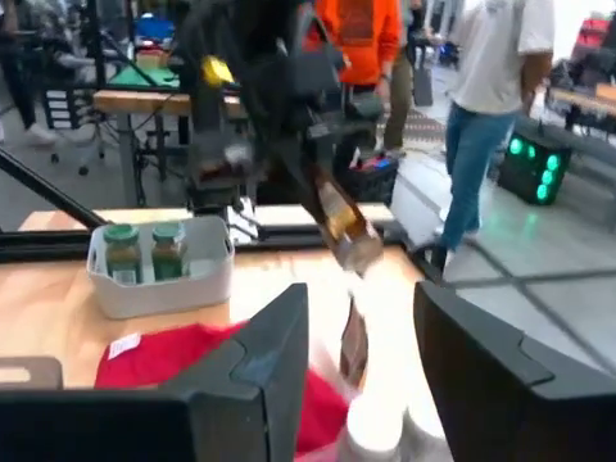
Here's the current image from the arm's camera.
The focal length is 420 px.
Prompt: How far from the camera would you say pixel (498, 390) is?
Response: 0.06 m.

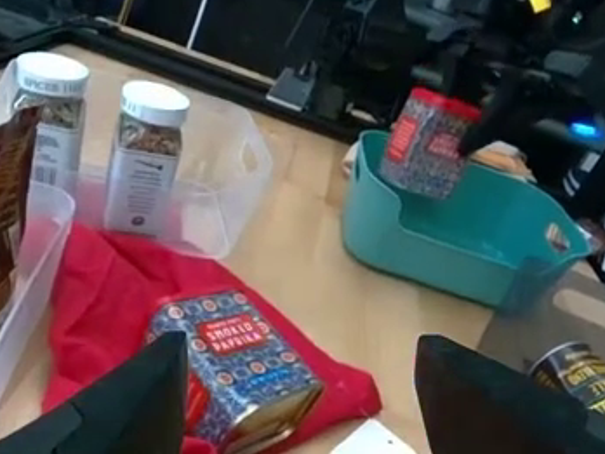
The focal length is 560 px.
Prompt: How far from the camera would you say pixel (400, 16) is?
Response: 0.69 m.

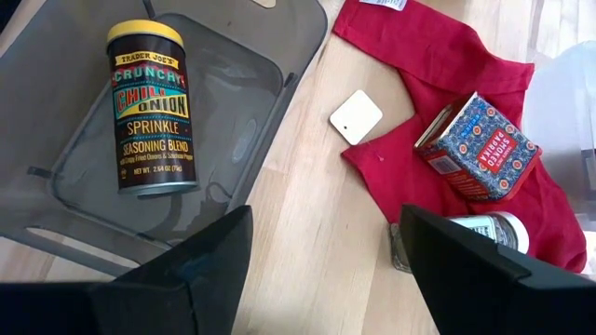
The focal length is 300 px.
Prompt: How far from the camera would you say pixel (399, 104) is?
Response: 0.30 m.

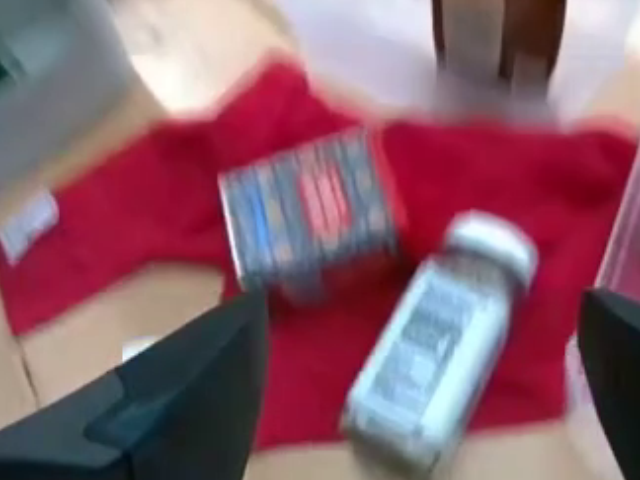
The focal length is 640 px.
Prompt: How far from the camera would you say pixel (32, 28) is?
Response: 0.50 m.

